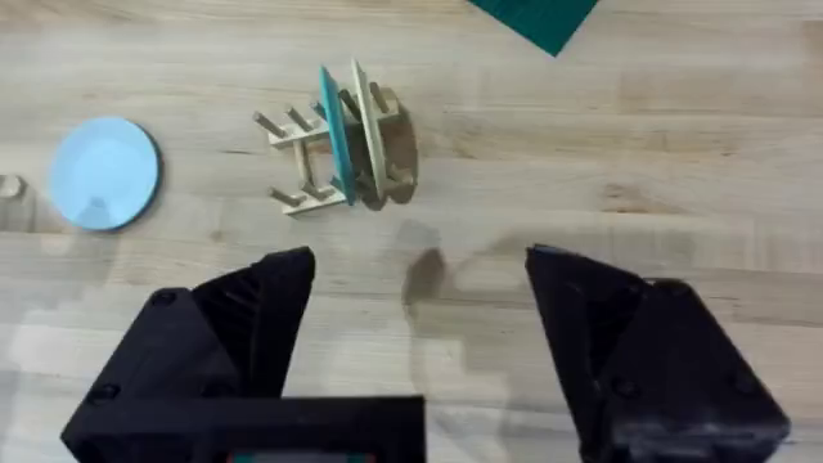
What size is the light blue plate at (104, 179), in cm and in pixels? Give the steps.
Actual size ≈ 11.4 cm
Opposite edges: (104, 118), (104, 229)
Apparent size = 229 − 118 = 111 px
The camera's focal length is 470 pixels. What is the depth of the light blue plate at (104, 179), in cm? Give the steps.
Depth = focal length × actual size / apparent size = 470 × 11.4 / 111 = 48.3 cm
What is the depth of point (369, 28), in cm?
46.7
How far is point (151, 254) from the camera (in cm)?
46.5
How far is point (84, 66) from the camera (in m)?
0.494
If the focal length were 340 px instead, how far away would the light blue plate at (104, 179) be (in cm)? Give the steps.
Depth = focal length × actual size / apparent size = 340 × 11.4 / 111 = 34.9 cm
